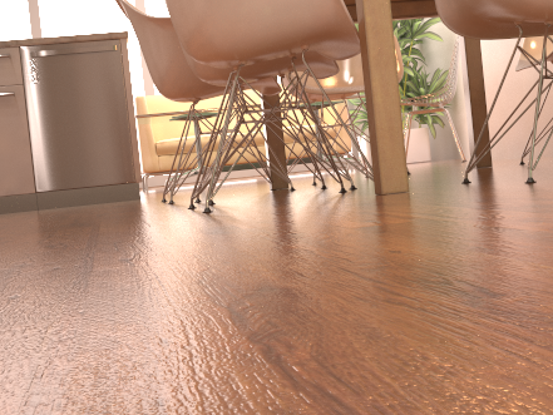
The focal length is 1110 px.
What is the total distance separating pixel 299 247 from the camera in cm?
139

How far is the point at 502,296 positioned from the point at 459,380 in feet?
0.88

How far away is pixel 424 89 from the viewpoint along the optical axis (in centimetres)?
970

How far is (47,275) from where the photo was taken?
1.38 m

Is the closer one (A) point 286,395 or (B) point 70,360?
(A) point 286,395

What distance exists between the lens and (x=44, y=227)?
3.12m

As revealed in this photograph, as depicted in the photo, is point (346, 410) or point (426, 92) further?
point (426, 92)

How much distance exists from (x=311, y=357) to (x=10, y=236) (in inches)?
88.2

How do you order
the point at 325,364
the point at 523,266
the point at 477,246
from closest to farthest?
the point at 325,364 → the point at 523,266 → the point at 477,246

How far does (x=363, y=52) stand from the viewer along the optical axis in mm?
2952

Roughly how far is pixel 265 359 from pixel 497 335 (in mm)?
129

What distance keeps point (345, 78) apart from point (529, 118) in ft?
4.39

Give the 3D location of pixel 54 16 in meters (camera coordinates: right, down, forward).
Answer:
(-2.16, -1.86, 10.88)

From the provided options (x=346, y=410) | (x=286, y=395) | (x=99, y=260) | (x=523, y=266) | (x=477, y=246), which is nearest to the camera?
(x=346, y=410)

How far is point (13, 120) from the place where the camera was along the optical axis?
5.85 metres

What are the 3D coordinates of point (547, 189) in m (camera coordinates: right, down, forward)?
(0.55, -0.04, 2.24)

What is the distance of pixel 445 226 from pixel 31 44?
469 centimetres

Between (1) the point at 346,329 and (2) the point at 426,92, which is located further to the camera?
(2) the point at 426,92

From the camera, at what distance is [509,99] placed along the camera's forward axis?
6.64m

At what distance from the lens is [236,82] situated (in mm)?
3101

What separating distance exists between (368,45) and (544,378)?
2471 mm

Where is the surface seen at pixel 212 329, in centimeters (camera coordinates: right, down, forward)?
(-4, 8, 75)

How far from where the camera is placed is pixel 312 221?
6.50ft
